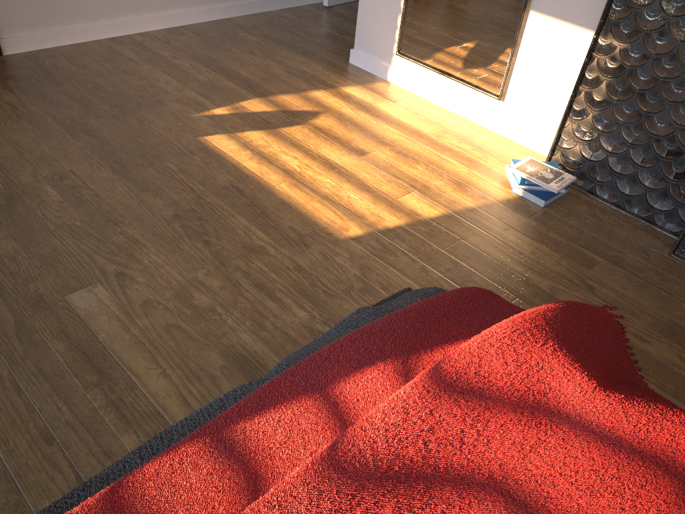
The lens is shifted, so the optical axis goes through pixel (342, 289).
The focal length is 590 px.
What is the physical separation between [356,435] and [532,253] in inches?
63.9

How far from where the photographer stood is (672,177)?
2282 millimetres

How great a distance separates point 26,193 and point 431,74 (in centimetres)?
201

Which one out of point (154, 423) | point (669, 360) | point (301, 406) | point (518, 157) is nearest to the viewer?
point (301, 406)

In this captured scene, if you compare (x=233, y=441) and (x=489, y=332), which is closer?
(x=233, y=441)

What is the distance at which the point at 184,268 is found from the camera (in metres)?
1.93

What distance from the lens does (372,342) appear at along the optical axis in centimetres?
102

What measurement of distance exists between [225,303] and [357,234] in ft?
1.94

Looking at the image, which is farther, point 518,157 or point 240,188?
point 518,157

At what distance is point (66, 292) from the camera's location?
179cm

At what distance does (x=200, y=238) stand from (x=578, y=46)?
1.76m

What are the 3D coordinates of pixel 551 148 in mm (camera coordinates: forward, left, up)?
(2581, -911, 616)

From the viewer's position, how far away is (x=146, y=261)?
1.94 metres

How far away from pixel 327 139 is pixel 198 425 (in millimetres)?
1950

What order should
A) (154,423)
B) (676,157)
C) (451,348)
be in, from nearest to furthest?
(451,348), (154,423), (676,157)

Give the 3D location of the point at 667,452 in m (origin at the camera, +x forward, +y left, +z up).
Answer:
(0.86, -0.47, -0.24)

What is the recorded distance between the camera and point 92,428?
56.8 inches

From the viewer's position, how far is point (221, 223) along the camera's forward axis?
2.13 metres

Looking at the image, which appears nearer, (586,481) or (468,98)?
(586,481)

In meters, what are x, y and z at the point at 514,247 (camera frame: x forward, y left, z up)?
(2.19, -0.64, 0.15)

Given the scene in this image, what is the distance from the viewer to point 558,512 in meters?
0.75

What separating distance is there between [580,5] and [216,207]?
169 cm

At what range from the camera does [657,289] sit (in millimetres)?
2084
